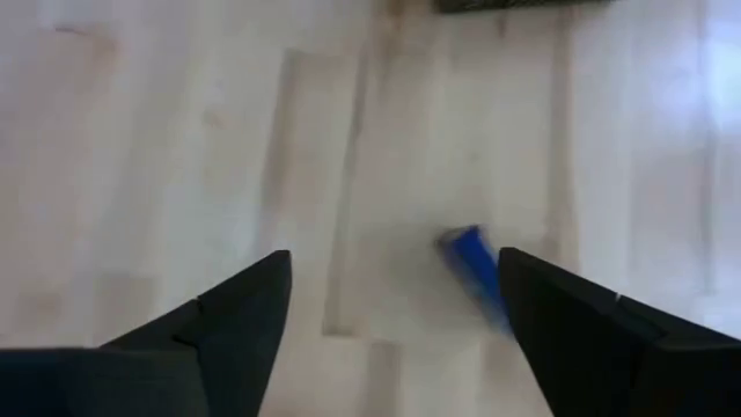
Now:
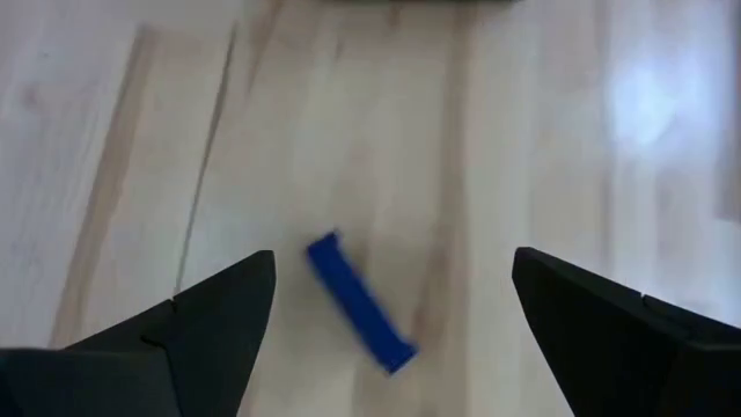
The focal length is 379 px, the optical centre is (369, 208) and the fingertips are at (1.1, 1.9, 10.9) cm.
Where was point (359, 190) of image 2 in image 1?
[480, 187]
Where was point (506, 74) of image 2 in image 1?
[606, 74]
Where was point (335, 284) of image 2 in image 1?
[470, 270]
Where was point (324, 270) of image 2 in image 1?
[465, 258]
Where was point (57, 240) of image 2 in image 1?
[238, 234]
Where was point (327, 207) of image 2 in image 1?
[452, 203]
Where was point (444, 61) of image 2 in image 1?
[548, 65]
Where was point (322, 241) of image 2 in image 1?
[467, 233]
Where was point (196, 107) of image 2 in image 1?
[337, 118]
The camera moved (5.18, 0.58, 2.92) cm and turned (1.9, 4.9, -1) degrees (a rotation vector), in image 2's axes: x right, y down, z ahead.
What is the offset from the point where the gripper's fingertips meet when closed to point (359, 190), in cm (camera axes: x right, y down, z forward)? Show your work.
Same point in image 1: (480, 187)
Lens distortion: small
With the camera's turn undone = (480, 187) rotated by (-1.9, -4.9, 1) degrees = (446, 202)
Parallax in x = 446 − 359 = 87 px
Pixels from centre = 446 − 369 = 77 px
Depth = (focal length × move right − pixels from centre × move ahead) ÷ parallax = (379 × 5.18 − 77 × 2.92) ÷ 87 = (1963.22 − 224.84) ÷ 87 = 1738.38 ÷ 87 = 20.0 cm
Right of the camera = (x − centre x) × depth ÷ focal length = (359 − 369) × 20.0 ÷ 379 = -0.5 cm
Down from the camera = (y − centre y) × depth ÷ focal length = (190 − 208) × 20.0 ÷ 379 = -0.9 cm
Offset = (right, down, depth) − fingertips = (-0.5, -0.9, 20.0) − (1.1, 1.9, 10.9) = (-1.6, -2.8, 9.1) cm
Would closing now pinch that exact spot? no
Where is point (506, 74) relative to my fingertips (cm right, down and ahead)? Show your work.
Same point in image 1: (606, 74)
Lens distortion: small
With the camera's turn undone = (606, 74) rotated by (-1.9, -4.9, 1) degrees = (563, 98)
Parallax in x = 563 − 506 = 57 px
Pixels from centre = 563 − 369 = 194 px
Depth = (focal length × move right − pixels from centre × move ahead) ÷ parallax = (379 × 5.18 − 194 × 2.92) ÷ 57 = (1963.22 − 566.48) ÷ 57 = 1396.74 ÷ 57 = 24.5 cm
Right of the camera = (x − centre x) × depth ÷ focal length = (506 − 369) × 24.5 ÷ 379 = 8.9 cm
Down from the camera = (y − centre y) × depth ÷ focal length = (74 − 208) × 24.5 ÷ 379 = -8.7 cm
Offset = (right, down, depth) − fingertips = (8.9, -8.7, 24.5) − (1.1, 1.9, 10.9) = (7.8, -10.6, 13.6) cm
Would closing now pinch that exact spot? no
